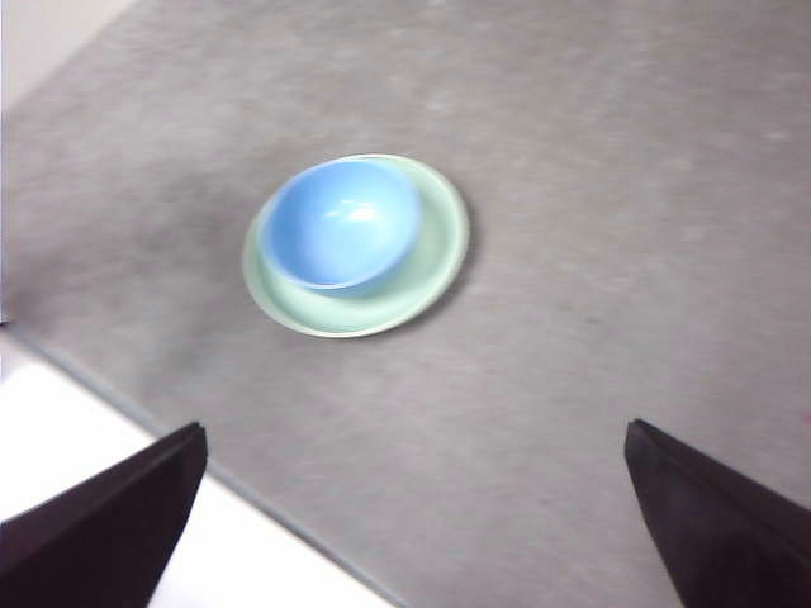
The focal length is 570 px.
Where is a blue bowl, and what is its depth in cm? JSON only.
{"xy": [338, 227], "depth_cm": 52.7}
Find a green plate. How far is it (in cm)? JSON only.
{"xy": [432, 265], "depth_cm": 50.2}
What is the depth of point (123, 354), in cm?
52.0
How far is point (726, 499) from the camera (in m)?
0.09
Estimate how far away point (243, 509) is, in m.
0.43
